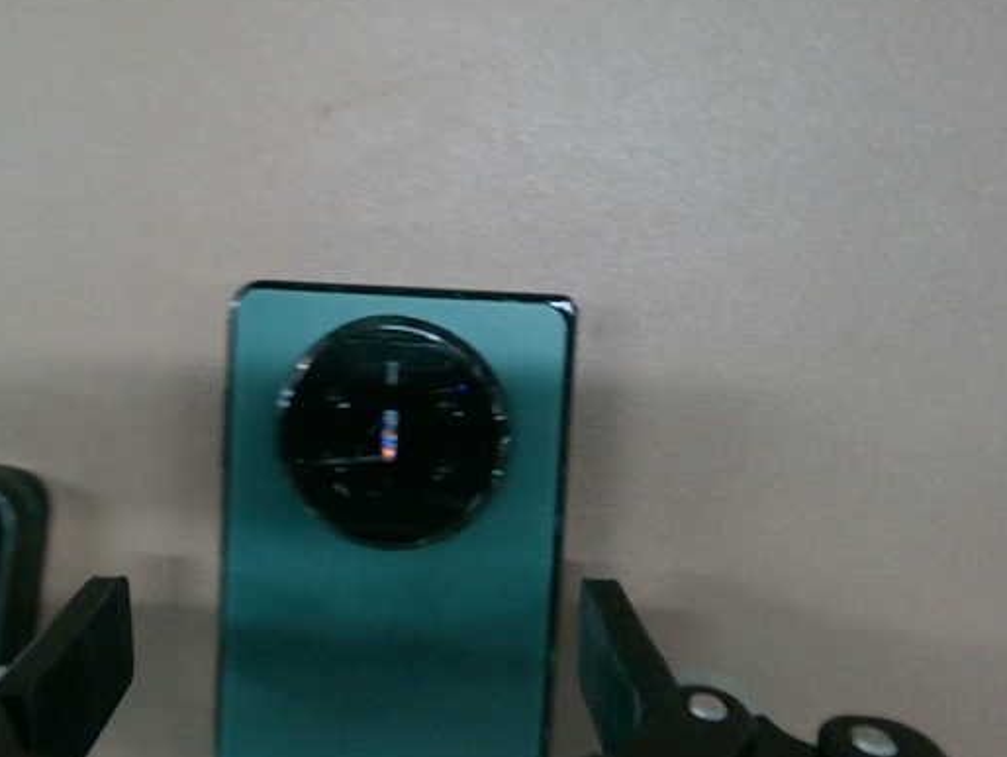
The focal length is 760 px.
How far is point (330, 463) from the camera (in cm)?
15.2
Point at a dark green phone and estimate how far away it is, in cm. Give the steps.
Location: (400, 416)
Edge pixels: (225, 524), (560, 541)
Span in the image = √((560 − 225)² + (541 − 524)²) = 335 px
Real span ≈ 6.9 cm
Depth = focal length × real span / span in the image = 760 × 6.9 / 335 = 15.7 cm
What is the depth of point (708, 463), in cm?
16.0
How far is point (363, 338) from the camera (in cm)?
15.1
